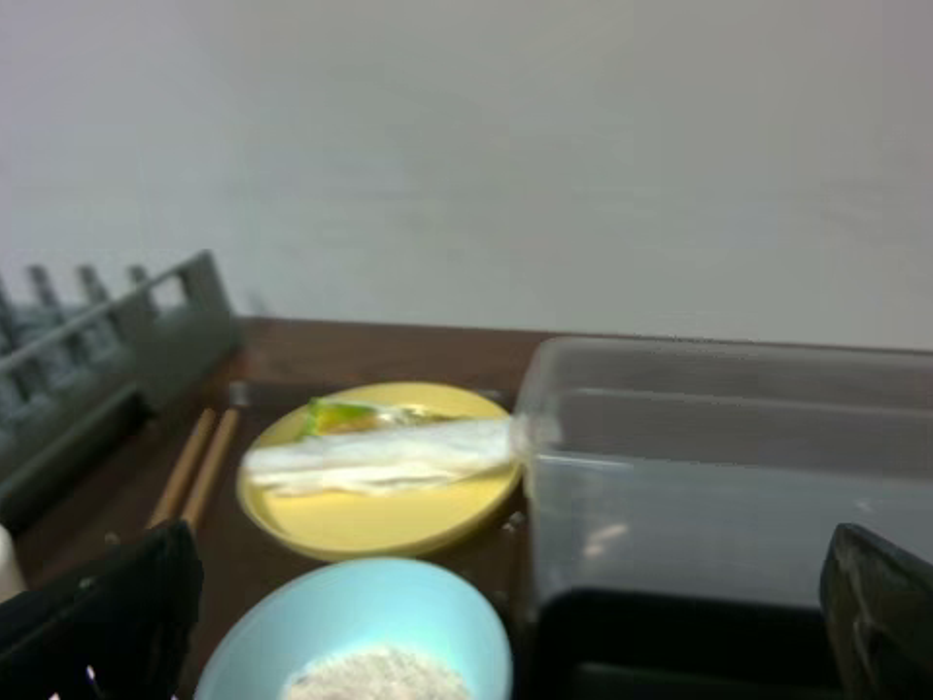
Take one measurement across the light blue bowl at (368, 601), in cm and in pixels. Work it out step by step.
Physical span ≈ 11.6 cm
Edges: (234, 629), (502, 629)
Span in pixels = 502 - 234 = 268 px
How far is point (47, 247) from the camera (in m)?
0.722
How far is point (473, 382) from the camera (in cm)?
55.4
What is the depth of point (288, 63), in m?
0.587
